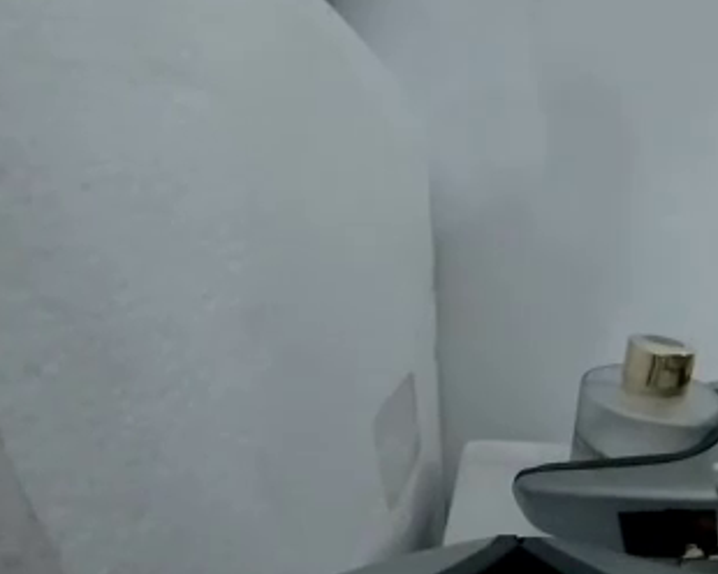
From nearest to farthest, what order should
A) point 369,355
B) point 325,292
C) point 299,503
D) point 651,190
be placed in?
point 299,503
point 325,292
point 369,355
point 651,190

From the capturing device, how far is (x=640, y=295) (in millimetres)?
181

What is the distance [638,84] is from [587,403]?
0.698 feet

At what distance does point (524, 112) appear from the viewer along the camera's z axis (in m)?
0.205

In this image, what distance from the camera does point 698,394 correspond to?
9.3 cm

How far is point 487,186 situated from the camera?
218 mm

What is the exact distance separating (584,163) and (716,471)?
197mm

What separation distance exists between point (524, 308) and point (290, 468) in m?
0.179

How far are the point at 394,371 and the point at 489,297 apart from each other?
0.309 ft

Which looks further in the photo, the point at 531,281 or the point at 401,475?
the point at 531,281

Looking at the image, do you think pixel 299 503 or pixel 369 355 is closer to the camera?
pixel 299 503

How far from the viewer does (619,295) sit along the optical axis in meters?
0.187

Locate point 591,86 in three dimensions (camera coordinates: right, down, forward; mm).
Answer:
(133, -140, 186)

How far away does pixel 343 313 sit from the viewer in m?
0.133

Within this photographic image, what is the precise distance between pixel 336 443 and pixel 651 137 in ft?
0.824

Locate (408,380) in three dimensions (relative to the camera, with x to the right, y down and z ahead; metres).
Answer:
(0.025, 0.050, 0.185)

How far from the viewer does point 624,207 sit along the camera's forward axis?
183 mm

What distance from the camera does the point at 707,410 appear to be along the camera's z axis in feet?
0.271

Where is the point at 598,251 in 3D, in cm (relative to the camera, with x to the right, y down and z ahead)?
(14.8, -3.1, 19.1)

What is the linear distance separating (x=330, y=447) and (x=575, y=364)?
17.9cm

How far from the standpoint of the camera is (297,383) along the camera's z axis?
0.106 m

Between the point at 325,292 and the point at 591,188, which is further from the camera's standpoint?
the point at 591,188

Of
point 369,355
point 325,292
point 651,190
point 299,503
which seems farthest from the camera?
point 651,190
